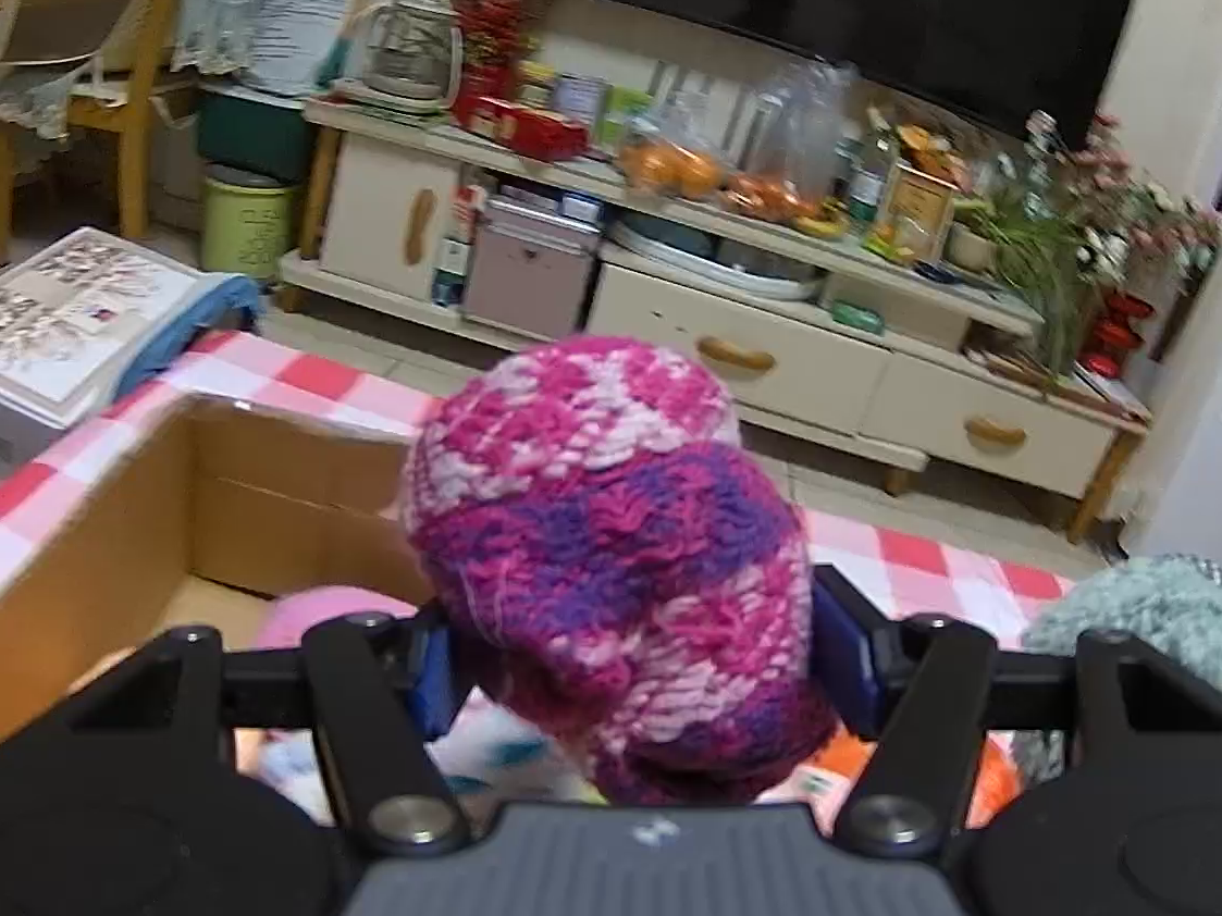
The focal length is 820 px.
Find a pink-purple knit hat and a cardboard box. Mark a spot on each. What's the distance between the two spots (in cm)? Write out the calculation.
Pink-purple knit hat: pixel (589, 514), depth ≈ 10.7 cm
Cardboard box: pixel (237, 504), depth ≈ 29.5 cm
Gap in the image plane ≈ 16.1 cm
Depth gap = 29.5 − 10.7 = 18.8 cm
Distance = √(gap in the image plane² + depth gap²) = √(16.1² + 18.8²) = 24.8 cm
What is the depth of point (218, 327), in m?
0.523
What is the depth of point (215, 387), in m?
0.451
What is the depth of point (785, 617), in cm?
11.4
